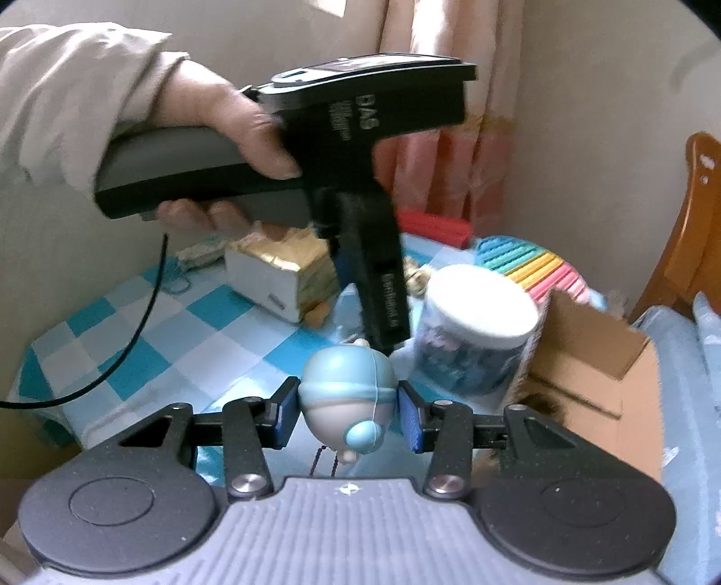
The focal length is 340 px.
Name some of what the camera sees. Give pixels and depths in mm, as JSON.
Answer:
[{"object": "blue toy", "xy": [344, 396], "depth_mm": 126}]

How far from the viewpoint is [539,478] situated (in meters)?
0.06

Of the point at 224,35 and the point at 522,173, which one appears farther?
the point at 522,173

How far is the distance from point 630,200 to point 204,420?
1.22m

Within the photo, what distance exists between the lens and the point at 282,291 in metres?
0.29

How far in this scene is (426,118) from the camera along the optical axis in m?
0.12

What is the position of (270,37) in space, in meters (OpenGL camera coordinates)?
(-0.110, 0.370, -0.337)

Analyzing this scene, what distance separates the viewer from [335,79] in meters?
0.10

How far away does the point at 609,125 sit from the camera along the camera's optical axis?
690 millimetres

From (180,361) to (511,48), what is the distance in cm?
100.9

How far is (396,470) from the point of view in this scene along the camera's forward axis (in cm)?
20.3

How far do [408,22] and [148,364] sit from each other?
0.71m

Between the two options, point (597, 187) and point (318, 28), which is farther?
point (597, 187)

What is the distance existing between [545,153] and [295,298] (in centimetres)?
101.0

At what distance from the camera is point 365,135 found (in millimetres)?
116

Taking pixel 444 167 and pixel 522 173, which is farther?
pixel 522 173

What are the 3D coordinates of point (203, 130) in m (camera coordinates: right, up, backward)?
(-0.063, 0.076, -0.120)

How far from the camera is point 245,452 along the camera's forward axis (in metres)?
0.07
